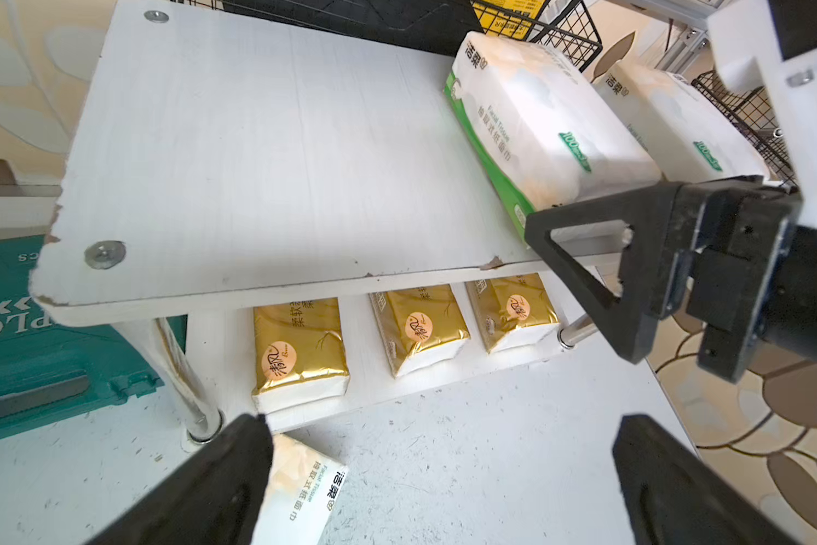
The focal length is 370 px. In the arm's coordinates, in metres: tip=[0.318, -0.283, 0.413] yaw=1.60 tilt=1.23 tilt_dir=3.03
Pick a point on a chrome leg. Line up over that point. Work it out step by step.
Chrome leg: pixel (148, 334)
Going straight down, the gripper lands at: (302, 535)
Gap right in the picture ≈ -0.108 m
Gap up in the picture ≈ 0.052 m
Picture right, in the arm's axes = (cos(yaw), sin(yaw)) = (cos(1.60), sin(1.60)) = (-0.029, 1.000)
Picture up, in the arm's axes = (-sin(yaw), cos(yaw)) = (-1.000, -0.029)
Move = gap right · picture right + gap up · picture up = -0.108 · (-0.029, 1.000) + 0.052 · (-1.000, -0.029) = (-0.049, -0.110) m
Target = tip + move = (0.318, -0.283) + (-0.049, -0.110) = (0.269, -0.393) m
Distance to move = √((-0.049)² + (-0.110)²) = 0.120 m
Lined up already (within 0.02 m)? 0.120 ≥ 0.02, so no
